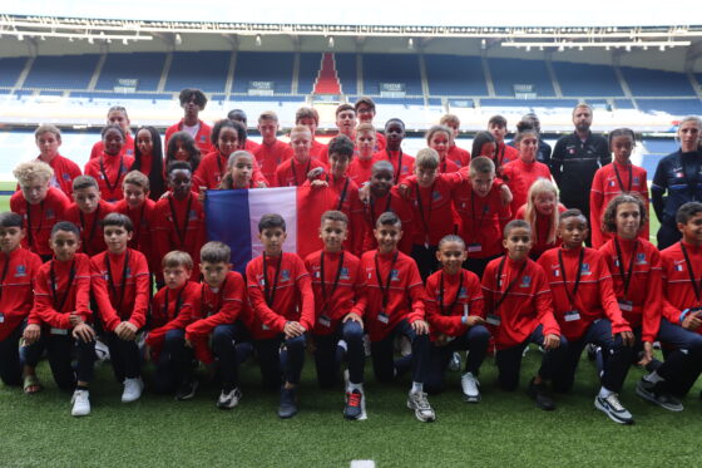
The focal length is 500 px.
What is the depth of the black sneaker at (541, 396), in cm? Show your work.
Opposite edges: (530, 381), (554, 409)
True size parallel to the image plane ≈ 26.3 cm
Size in the image = √((554 - 530)² + (409 - 381)²) = 37 px
Depth = focal length × true size / size in the image = 500 × 26.3 / 37 = 355.4 cm
